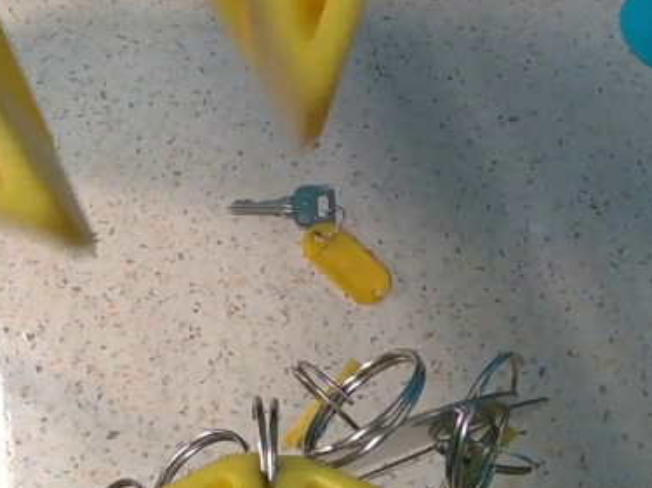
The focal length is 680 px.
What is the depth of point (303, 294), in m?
0.323
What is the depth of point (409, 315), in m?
0.316
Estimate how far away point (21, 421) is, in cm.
30.3
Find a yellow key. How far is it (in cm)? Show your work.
Position in the image: (353, 268)
Edges: (308, 229), (385, 297)
Size in pixels = √((385 - 308)² + (297 - 229)²) = 103 px
Actual size ≈ 5.0 cm
Distance from the camera = focal length · actual size / size in pixels = 680 · 5.0 / 103 = 33.0 cm
